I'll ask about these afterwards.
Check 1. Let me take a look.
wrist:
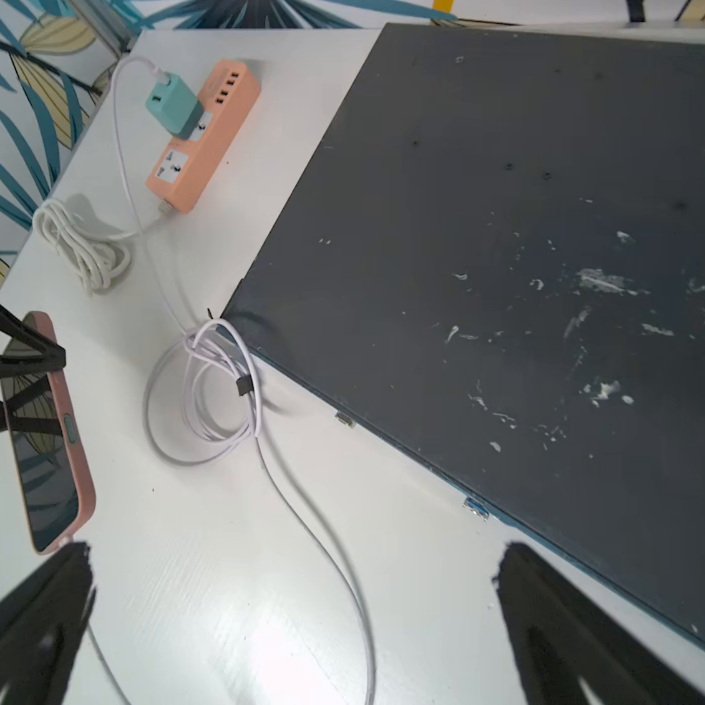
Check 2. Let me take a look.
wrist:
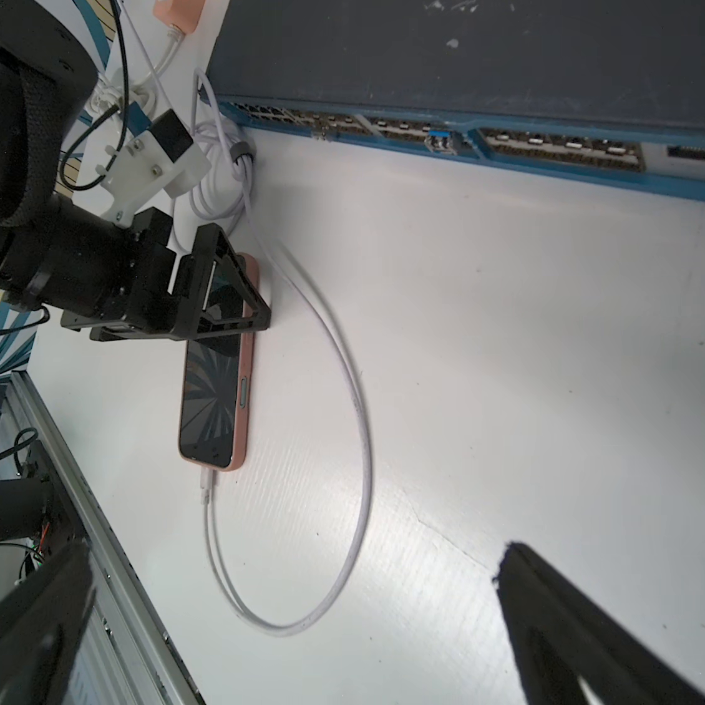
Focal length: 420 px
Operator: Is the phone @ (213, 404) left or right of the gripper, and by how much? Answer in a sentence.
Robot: Measured left/right from the fingertips, the phone @ (213, 404) sits 6.2 cm to the left.
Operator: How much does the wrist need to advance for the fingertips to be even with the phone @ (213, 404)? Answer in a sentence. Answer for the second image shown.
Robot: In the gripper's forward direction, the gap from the tips to the phone @ (213, 404) measures 19.5 cm.
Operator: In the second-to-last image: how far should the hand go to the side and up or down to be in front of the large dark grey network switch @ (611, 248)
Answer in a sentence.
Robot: Lining the jaws up with the large dark grey network switch @ (611, 248) requires a translation of 18.1 cm to the right and 1.7 cm up.
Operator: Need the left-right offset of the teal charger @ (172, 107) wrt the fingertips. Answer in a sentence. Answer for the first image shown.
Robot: The arm's lateral step to align the jaws with the teal charger @ (172, 107) is 12.3 cm to the left.
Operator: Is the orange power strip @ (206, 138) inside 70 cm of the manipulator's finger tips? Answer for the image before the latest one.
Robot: yes
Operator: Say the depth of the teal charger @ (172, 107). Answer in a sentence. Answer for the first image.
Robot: The distance between the lens and the teal charger @ (172, 107) is 41.9 cm.
